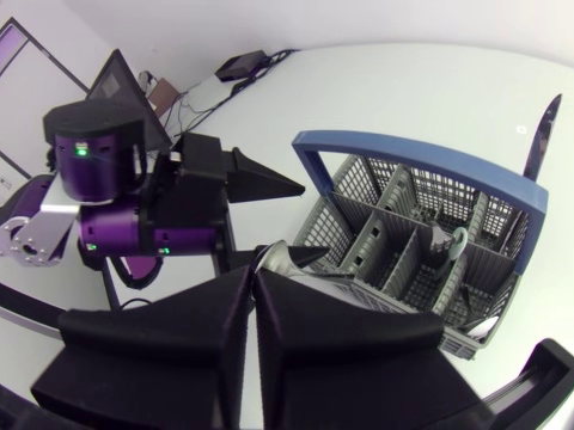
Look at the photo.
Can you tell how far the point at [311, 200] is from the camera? 0.472 m
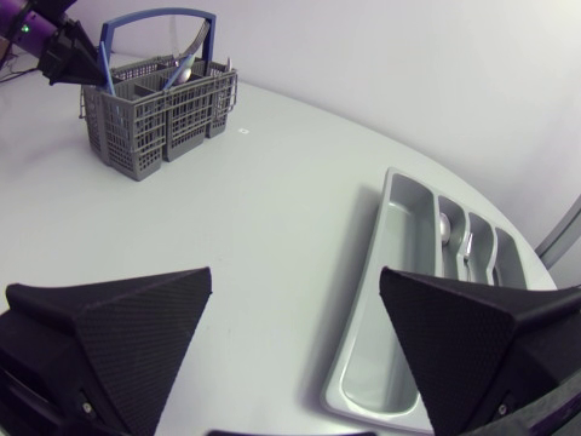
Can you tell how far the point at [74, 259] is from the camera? 0.228 m
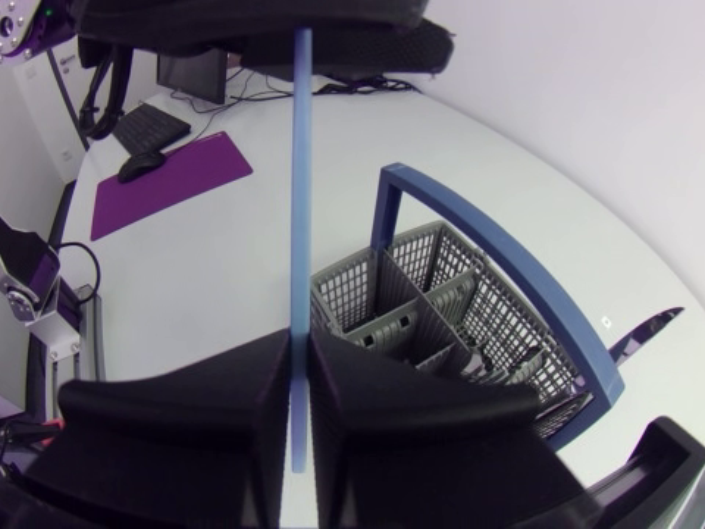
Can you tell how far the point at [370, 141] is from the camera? 0.673 m
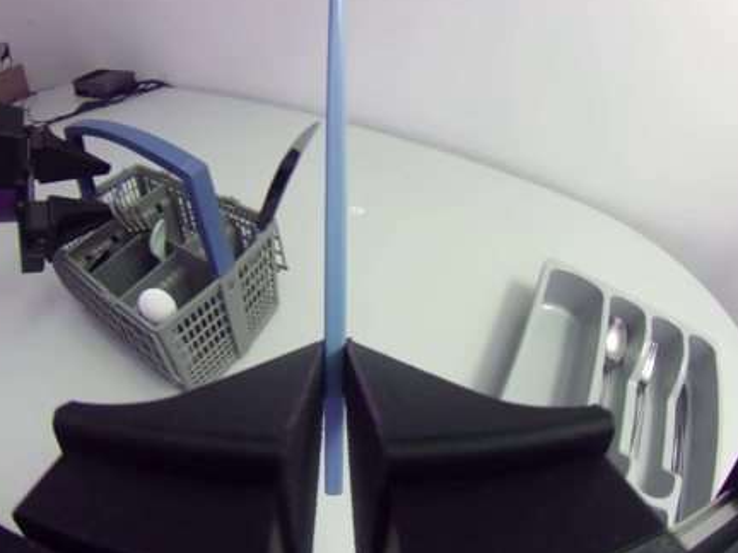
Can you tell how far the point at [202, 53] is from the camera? 0.811 m
